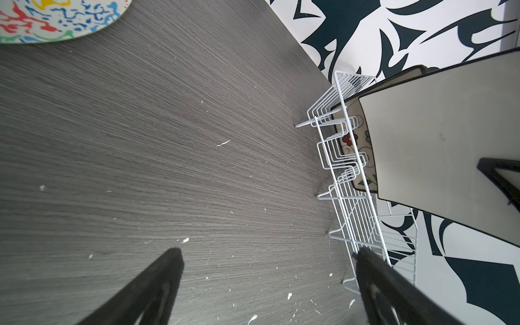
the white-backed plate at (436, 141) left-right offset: 26 centimetres right.
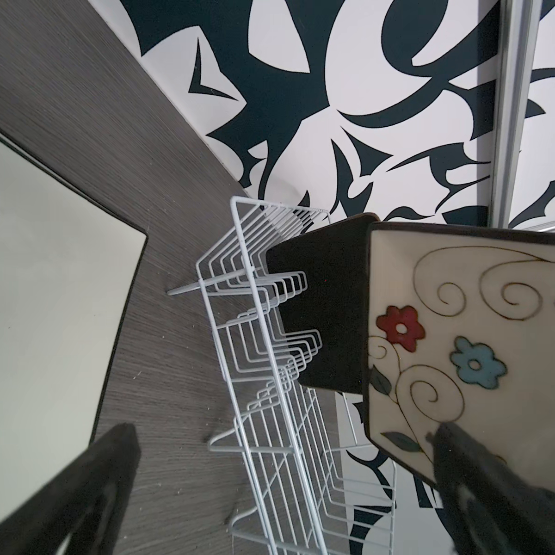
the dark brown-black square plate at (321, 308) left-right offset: 6 centimetres right.
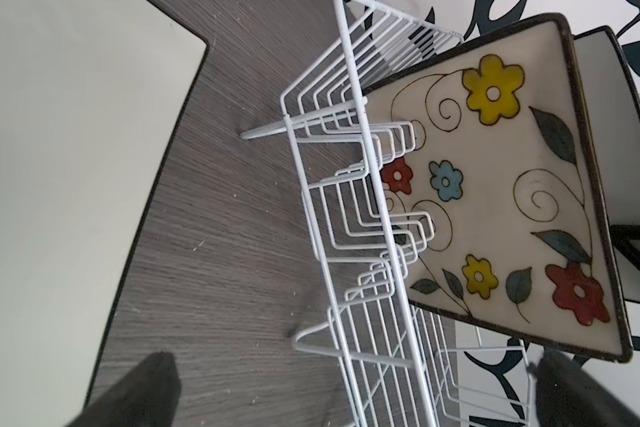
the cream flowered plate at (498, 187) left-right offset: 12 centimetres right.
